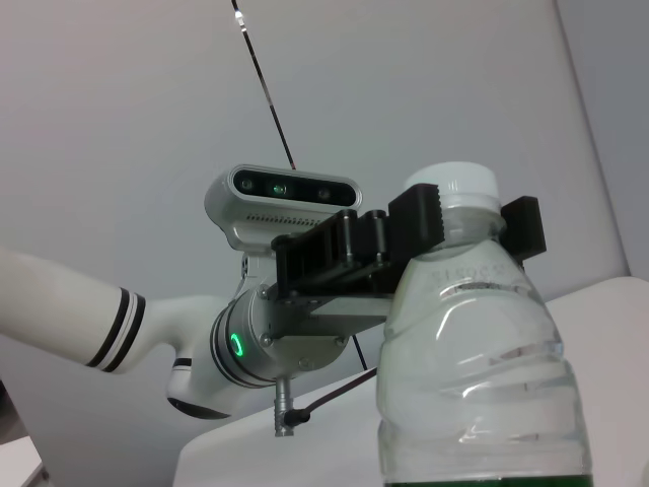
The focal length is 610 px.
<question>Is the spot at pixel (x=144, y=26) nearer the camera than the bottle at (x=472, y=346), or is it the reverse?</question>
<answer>bottle at (x=472, y=346)</answer>
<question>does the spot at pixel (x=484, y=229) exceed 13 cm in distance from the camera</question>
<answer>Yes</answer>
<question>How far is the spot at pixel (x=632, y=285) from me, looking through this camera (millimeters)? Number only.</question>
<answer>749</answer>
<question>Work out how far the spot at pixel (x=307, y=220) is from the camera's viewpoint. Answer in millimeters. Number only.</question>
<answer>350</answer>
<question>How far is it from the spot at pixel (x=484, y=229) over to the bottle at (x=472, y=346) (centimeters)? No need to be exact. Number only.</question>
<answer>4</answer>
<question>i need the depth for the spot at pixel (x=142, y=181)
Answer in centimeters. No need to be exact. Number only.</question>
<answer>71</answer>
